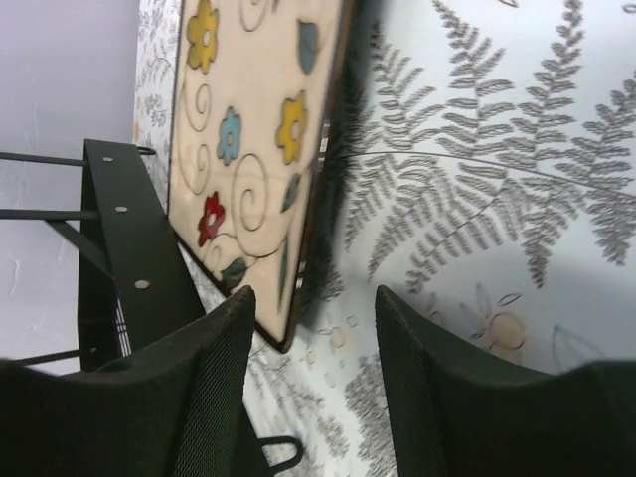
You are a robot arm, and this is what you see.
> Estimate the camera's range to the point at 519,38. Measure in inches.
The camera is 4.2 inches from the point at 519,38.
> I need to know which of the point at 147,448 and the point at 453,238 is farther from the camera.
That would be the point at 453,238.
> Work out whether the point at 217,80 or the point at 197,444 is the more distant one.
the point at 217,80
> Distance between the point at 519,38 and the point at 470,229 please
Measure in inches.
Best guess: 2.1 inches.
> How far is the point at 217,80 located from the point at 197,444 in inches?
Estimated: 9.2 inches.
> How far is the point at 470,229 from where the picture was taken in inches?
4.7 inches, roughly.
